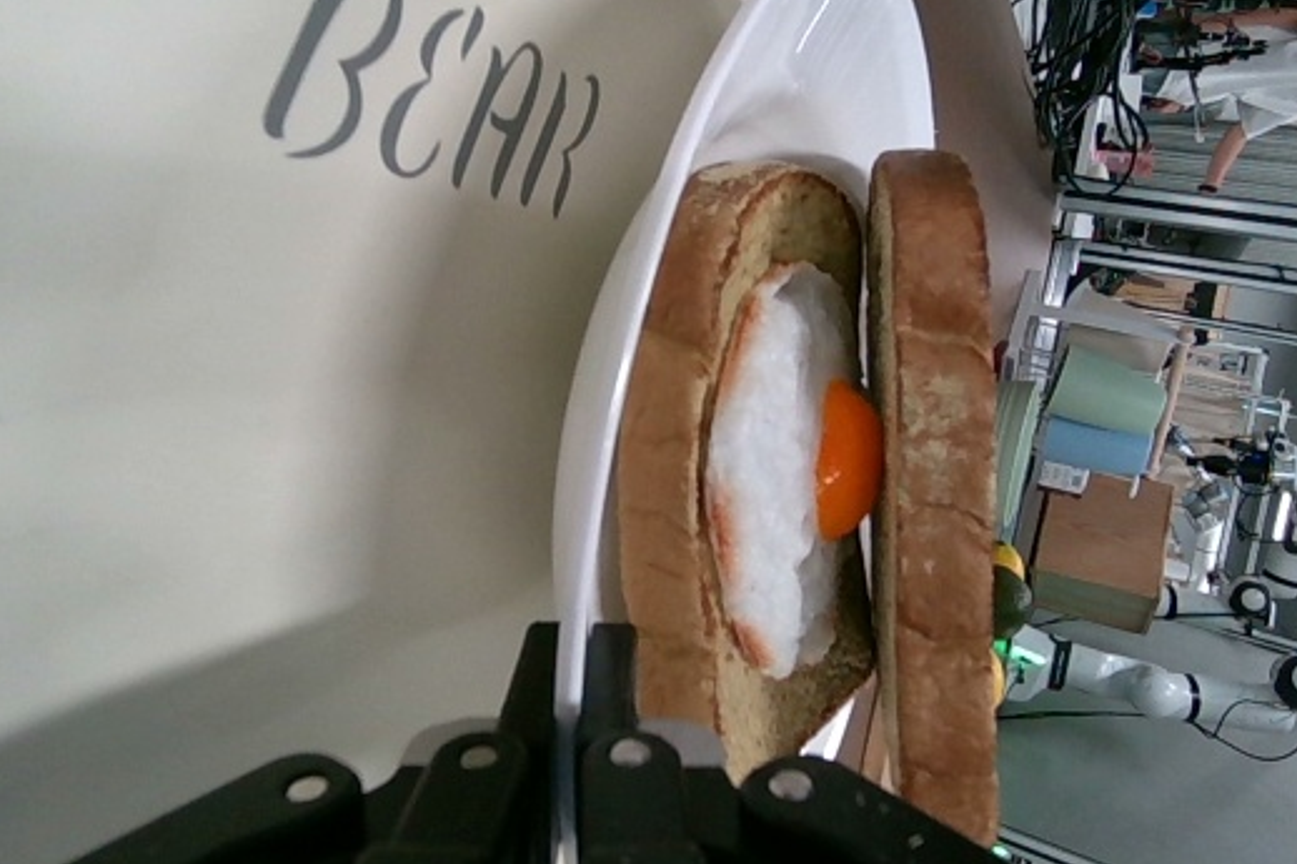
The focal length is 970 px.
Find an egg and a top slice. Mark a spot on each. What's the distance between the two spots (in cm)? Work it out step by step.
Egg: pixel (847, 454), depth ≈ 21.0 cm
Top slice: pixel (930, 454), depth ≈ 18.5 cm
Difference across the image ≈ 1.1 cm
Depth difference = 21.0 - 18.5 = 2.5 cm
Distance = √(difference across the image² + depth difference²) = √(1.1² + 2.5²) = 2.7 cm
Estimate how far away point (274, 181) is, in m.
0.129
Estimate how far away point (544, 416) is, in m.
0.201
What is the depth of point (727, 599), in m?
0.189
